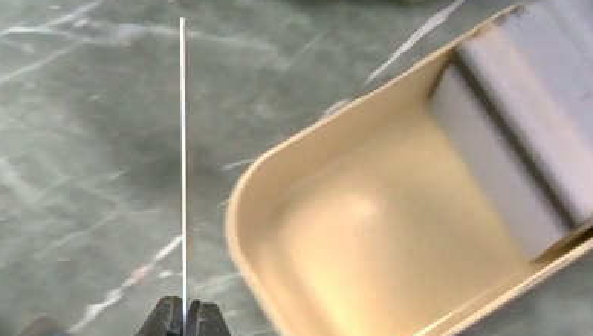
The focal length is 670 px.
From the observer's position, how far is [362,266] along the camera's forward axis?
0.300m

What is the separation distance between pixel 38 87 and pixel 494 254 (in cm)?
24.4

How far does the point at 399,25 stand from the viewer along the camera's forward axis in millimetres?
354

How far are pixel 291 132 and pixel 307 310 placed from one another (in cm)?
9.1

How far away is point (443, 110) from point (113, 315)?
0.178m

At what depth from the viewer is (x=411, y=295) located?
0.294m

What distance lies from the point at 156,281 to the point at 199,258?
2.3 centimetres

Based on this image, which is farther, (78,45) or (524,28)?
(78,45)

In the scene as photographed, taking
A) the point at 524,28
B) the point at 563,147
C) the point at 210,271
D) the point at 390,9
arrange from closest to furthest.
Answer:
the point at 563,147, the point at 524,28, the point at 210,271, the point at 390,9

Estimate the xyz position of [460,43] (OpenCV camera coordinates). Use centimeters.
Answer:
(6.5, -5.0, 28.6)

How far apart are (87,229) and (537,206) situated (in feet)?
0.662

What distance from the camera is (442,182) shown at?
315 millimetres

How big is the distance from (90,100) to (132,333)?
5.01 inches

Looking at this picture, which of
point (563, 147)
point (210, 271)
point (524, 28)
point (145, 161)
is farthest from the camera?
point (145, 161)

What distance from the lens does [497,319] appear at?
293mm

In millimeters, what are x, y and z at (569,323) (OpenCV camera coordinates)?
(115, 67, 292)

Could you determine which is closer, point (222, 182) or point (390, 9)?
point (222, 182)

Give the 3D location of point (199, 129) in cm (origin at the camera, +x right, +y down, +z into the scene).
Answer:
(-5.0, -1.9, 33.5)

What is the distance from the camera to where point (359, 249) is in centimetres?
30.3

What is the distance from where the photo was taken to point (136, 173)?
1.072ft

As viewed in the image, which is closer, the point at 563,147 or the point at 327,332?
the point at 563,147

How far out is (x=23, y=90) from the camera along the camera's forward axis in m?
0.349

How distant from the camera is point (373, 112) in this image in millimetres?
300
